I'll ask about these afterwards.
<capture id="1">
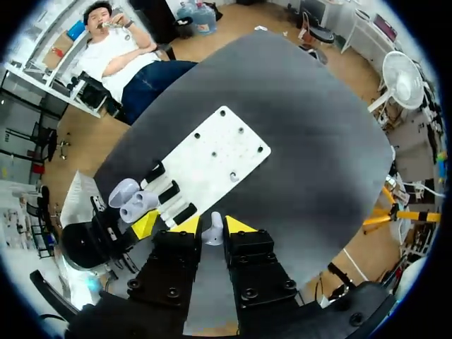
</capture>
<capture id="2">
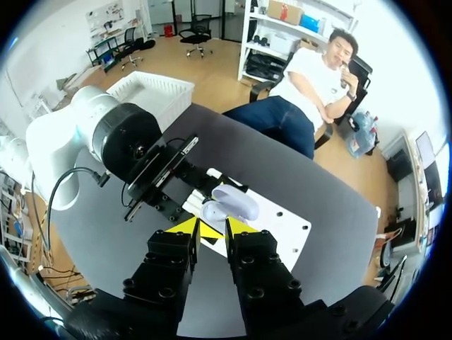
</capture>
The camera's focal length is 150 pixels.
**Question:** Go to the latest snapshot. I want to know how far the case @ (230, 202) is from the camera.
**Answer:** Somewhere near 5.3 inches.

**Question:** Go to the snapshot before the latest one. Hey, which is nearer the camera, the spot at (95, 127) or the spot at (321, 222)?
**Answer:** The spot at (321, 222) is nearer.

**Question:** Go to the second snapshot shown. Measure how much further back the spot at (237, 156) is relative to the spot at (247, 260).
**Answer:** 12.9 inches.

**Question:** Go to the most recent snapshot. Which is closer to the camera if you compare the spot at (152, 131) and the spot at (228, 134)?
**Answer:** It looks like the spot at (152, 131) is nearer.

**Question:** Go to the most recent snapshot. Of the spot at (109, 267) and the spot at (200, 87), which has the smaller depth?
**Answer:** The spot at (109, 267) is closer.

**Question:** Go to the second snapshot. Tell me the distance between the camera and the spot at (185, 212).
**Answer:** About 5.8 inches from the camera.

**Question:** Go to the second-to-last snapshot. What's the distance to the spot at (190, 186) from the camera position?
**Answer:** I'd estimate 13.0 inches.

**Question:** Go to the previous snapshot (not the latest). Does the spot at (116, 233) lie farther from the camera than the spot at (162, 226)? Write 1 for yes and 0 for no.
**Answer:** 0

